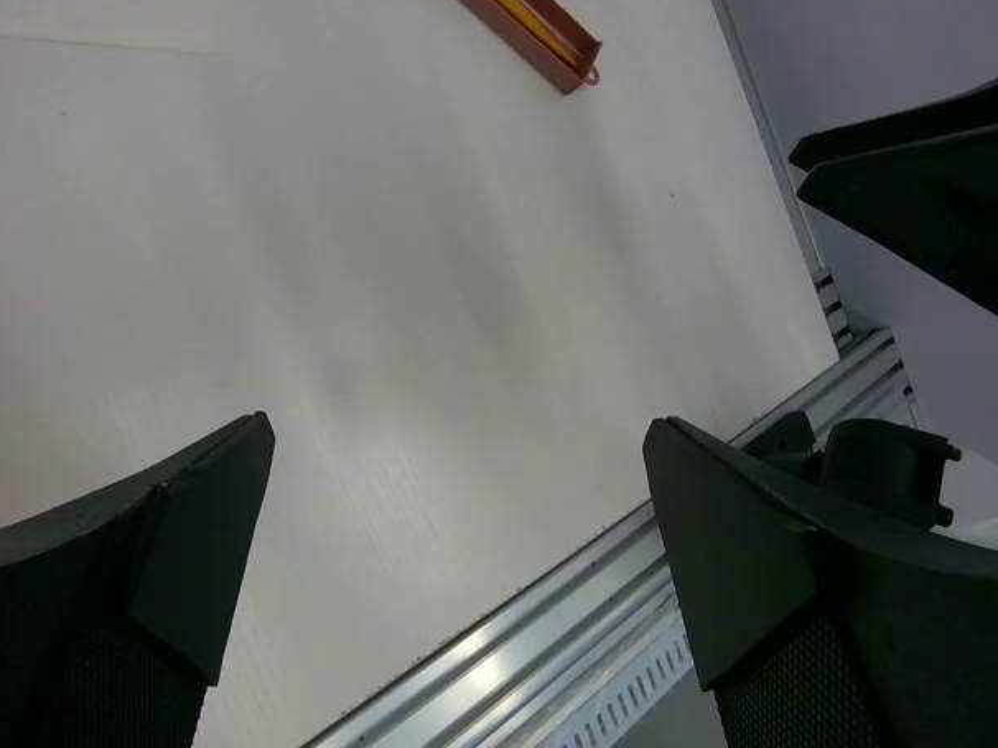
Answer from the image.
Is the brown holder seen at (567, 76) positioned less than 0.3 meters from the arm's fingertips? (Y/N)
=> N
